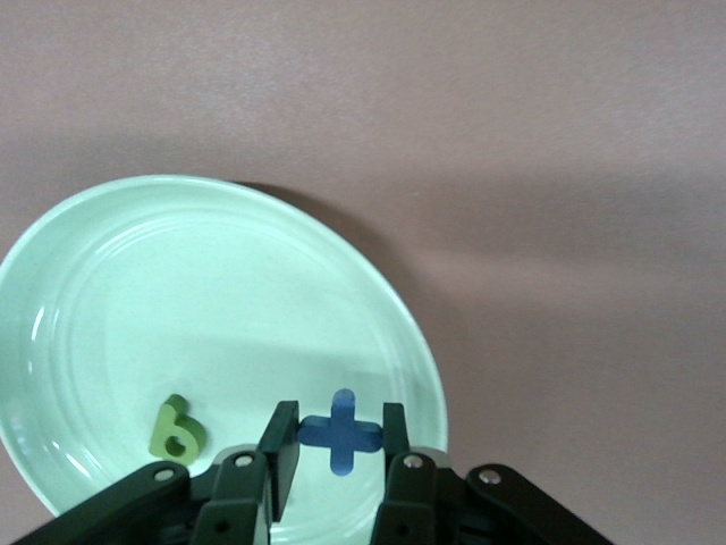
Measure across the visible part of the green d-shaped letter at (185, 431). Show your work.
Actual size ≈ 2.4 cm
Opposite edges: (154, 422), (205, 437)
Apparent size = √((205 − 154)² + (437 − 422)²) = 53 px
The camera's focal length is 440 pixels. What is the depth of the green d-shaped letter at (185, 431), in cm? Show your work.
Depth = focal length × actual size ÷ apparent size = 440 × 2.4 ÷ 53 = 19.9 cm
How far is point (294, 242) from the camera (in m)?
0.173
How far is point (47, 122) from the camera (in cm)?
18.1
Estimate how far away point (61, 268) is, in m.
0.186
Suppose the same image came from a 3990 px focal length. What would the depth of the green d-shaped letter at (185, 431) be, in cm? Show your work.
Depth = focal length × actual size ÷ apparent size = 3990 × 2.4 ÷ 53 = 180.7 cm
